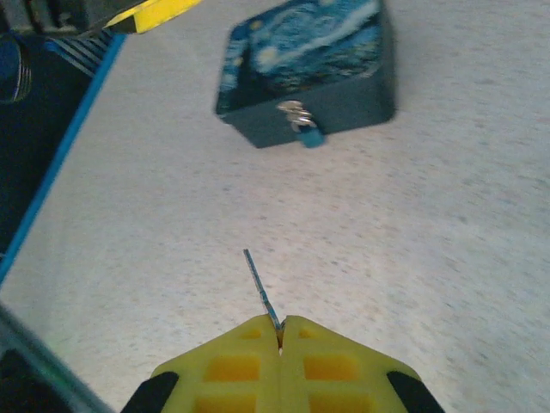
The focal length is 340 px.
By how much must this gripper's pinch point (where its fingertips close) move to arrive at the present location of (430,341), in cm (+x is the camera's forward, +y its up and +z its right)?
(15.3, -6.2, 11.3)

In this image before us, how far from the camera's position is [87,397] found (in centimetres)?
40.4

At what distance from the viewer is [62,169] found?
2.169ft

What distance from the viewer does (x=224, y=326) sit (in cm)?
34.1

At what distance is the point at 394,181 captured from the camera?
304 millimetres

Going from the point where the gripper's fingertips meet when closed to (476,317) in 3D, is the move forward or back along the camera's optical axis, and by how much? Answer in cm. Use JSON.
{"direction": "forward", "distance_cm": 14.5}

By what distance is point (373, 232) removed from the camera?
11.72 inches

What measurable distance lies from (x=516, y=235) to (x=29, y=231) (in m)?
0.765

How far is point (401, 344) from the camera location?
0.838 ft

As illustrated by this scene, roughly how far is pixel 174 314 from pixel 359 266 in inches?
8.59

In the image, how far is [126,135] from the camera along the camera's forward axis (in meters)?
0.579

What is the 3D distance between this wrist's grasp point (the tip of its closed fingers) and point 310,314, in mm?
217

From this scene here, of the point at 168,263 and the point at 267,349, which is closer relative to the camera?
the point at 267,349

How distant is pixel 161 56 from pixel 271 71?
38.9 centimetres

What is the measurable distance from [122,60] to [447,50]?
0.638m

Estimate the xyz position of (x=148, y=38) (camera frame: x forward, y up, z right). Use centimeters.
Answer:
(67.5, 34.7, -25.9)

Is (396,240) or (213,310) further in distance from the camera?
(213,310)

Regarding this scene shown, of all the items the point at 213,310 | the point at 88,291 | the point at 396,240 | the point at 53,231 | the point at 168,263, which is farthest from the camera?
the point at 53,231

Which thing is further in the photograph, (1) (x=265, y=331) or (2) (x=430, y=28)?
(2) (x=430, y=28)

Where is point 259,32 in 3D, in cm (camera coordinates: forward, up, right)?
(36.0, 19.1, -1.8)

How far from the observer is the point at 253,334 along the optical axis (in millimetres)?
81

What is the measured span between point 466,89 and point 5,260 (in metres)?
0.815

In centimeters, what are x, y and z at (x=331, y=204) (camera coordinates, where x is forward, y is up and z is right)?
(32.9, 0.5, 5.4)

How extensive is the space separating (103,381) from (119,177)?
29.8 centimetres

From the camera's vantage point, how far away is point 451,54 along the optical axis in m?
0.320

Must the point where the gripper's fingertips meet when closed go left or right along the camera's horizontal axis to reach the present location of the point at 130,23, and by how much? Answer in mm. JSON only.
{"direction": "left", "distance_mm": 105}

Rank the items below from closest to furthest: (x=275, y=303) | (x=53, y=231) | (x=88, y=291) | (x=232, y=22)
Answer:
(x=275, y=303) → (x=88, y=291) → (x=232, y=22) → (x=53, y=231)
